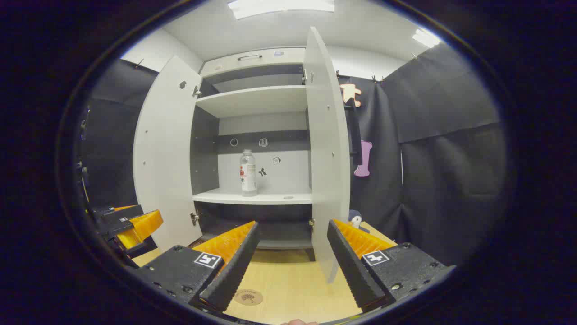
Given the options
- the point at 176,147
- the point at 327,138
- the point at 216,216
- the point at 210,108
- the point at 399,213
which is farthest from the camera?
the point at 399,213

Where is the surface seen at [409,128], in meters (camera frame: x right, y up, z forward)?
(0.887, 0.313, 0.754)

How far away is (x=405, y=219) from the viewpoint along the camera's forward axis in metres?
0.80

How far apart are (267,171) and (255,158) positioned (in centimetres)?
9.8

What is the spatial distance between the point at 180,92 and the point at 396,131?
1.36 m

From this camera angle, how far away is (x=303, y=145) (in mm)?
742

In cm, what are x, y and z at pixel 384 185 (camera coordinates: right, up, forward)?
(73.8, -16.6, 92.7)

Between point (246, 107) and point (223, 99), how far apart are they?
13.4cm

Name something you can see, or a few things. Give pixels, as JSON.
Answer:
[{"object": "coaster", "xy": [248, 296]}]

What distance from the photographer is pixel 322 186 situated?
0.34 metres

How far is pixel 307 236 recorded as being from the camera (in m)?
0.59

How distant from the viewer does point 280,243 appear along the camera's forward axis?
21.18 inches

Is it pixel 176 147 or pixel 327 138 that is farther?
pixel 176 147

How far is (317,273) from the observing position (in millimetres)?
415

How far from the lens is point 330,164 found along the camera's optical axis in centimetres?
26.8

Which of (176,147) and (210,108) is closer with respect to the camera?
(176,147)

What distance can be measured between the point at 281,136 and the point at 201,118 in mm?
420

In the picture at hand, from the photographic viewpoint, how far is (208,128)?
620 mm
